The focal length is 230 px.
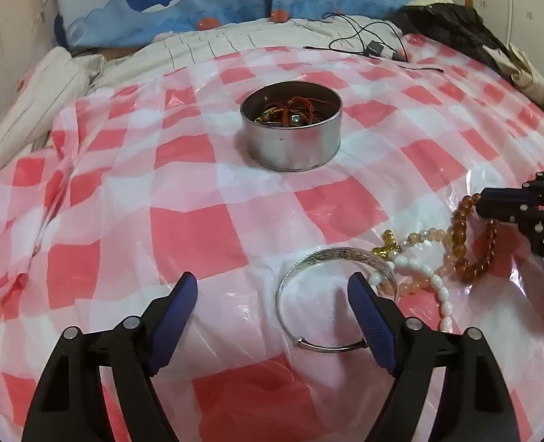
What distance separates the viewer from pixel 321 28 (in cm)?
55.7

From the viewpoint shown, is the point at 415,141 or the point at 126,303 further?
the point at 415,141

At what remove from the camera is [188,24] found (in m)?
0.604

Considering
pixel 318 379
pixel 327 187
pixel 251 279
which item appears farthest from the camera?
pixel 327 187

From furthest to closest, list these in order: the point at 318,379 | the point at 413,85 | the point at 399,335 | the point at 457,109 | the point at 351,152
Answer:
the point at 413,85, the point at 457,109, the point at 351,152, the point at 318,379, the point at 399,335

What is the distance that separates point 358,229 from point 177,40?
78.6 centimetres

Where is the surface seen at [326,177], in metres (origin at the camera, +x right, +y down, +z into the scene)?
(0.047, -0.037, 0.196)

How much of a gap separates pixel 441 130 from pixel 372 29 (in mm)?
688

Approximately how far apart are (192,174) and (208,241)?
71mm

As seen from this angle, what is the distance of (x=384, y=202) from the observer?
0.548ft

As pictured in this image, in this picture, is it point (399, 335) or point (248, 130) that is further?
point (248, 130)

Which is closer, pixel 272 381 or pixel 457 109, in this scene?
pixel 272 381

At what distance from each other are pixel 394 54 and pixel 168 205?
71.4cm

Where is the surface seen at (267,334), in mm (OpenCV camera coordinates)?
(-2, 57, 109)

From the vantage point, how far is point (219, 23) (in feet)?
2.139

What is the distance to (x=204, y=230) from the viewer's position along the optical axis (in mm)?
146

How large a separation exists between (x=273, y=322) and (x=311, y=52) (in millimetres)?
528

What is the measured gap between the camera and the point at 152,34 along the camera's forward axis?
541mm

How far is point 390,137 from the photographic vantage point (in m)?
0.203

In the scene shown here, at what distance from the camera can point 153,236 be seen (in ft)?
0.426

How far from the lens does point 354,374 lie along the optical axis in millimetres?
96

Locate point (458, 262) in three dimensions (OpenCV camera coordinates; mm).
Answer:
(130, 30, 124)

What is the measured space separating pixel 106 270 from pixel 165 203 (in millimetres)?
63
